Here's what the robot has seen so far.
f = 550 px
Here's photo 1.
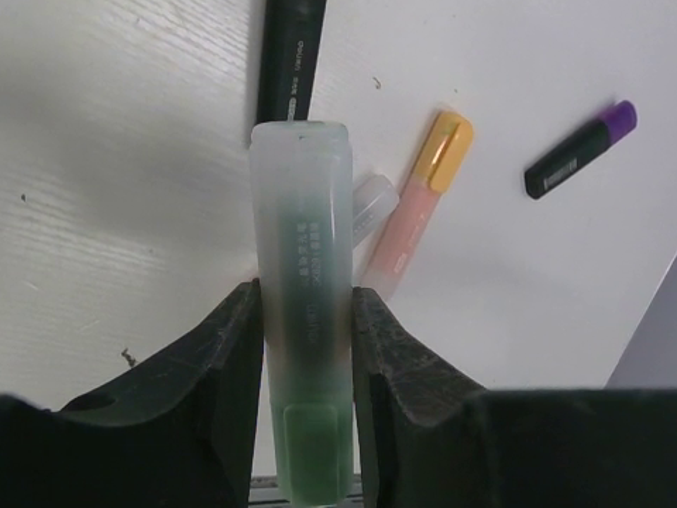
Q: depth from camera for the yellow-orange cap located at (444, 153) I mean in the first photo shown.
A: 12.0 in
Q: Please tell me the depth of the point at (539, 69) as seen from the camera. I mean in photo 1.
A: 13.7 in
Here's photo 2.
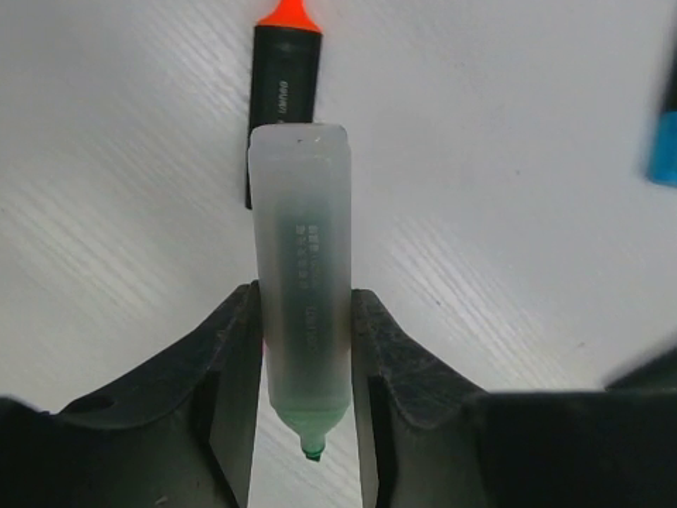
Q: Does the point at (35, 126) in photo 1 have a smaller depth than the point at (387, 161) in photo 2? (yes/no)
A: yes
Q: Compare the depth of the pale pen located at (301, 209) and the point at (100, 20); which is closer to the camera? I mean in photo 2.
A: the pale pen located at (301, 209)
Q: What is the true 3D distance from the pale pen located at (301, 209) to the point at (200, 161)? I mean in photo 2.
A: 4.5 in
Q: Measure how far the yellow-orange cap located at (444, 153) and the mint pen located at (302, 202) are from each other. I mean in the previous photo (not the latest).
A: 7.8 in
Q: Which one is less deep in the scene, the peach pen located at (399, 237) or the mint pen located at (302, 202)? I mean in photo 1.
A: the mint pen
